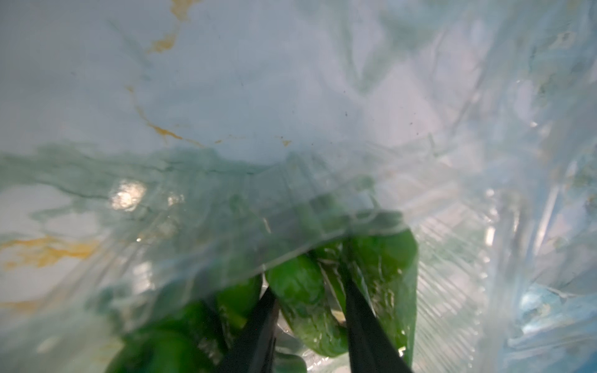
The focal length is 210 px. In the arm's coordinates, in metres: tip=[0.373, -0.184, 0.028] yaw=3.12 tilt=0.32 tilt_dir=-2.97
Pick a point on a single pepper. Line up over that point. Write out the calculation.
Single pepper: pixel (295, 287)
Spot straight below the gripper: (306, 294)
Offset right in the picture: about -0.007 m
Offset up in the picture: about 0.015 m
Picture right, in the arm's axes = (cos(yaw), sin(yaw)) = (cos(3.12), sin(3.12)) = (-1.000, 0.022)
Picture up, in the arm's axes = (-sin(yaw), cos(yaw)) = (-0.022, -1.000)
Move = offset right * picture right + offset up * picture up = -0.007 * (-1.000, 0.022) + 0.015 * (-0.022, -1.000) = (0.007, -0.015) m
Target = tip + move = (0.373, -0.184) + (0.007, -0.015) = (0.380, -0.199) m
Length of the move = sqrt(0.007^2 + (-0.015)^2) = 0.017 m
Lined up before moving (within 0.02 m)? 0.017 < 0.02, so yes
